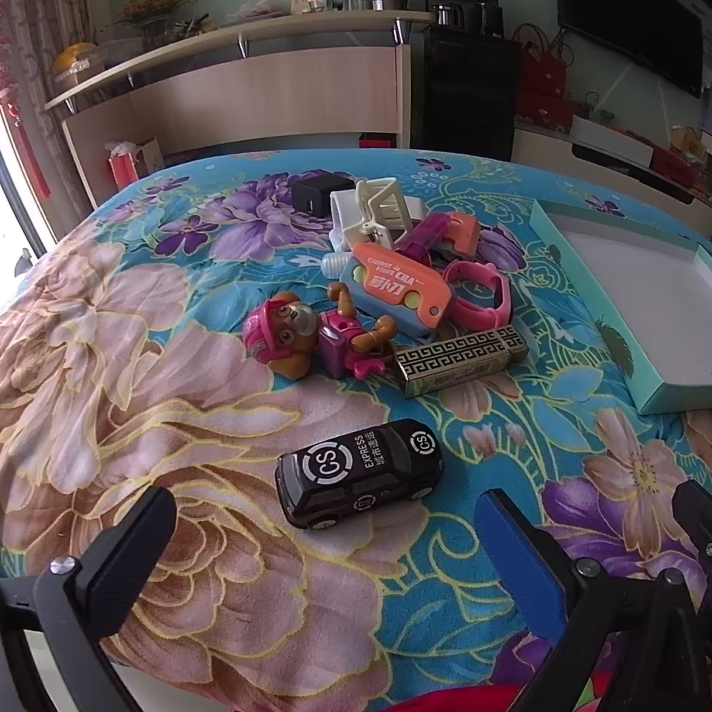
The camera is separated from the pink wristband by 8.9 inches.
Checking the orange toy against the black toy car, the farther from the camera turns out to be the orange toy.
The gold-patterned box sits 6.9 inches from the camera.
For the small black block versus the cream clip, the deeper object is the small black block.
